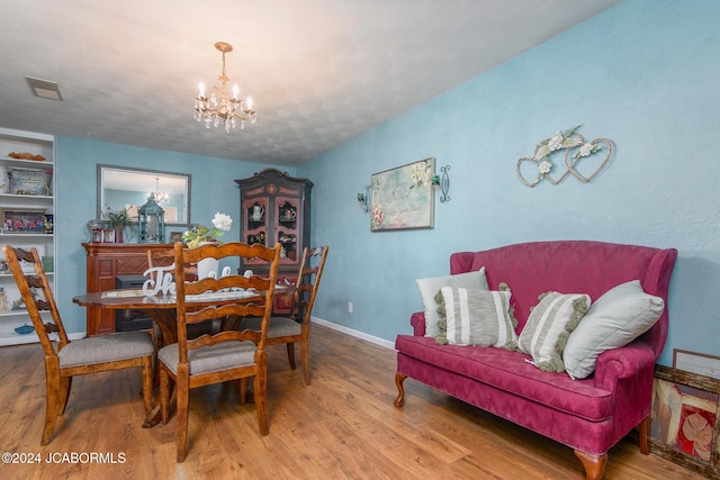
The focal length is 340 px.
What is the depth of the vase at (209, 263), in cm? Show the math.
Edge pixels: (206, 242), (209, 277)
Actual span ~ 23.4 cm
Span in pixels = sqrt((209 - 206)**2 + (277 - 242)**2) = 35 px
Depth = focal length * actual span / span in pixels = 340 * 23.4 / 35 = 227.3 cm
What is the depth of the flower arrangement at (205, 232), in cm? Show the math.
Edge pixels: (186, 245), (231, 217)
Actual span ~ 36.8 cm
Span in pixels = sqrt((231 - 186)**2 + (245 - 217)**2) = 53 px
Depth = focal length * actual span / span in pixels = 340 * 36.8 / 53 = 236.1 cm
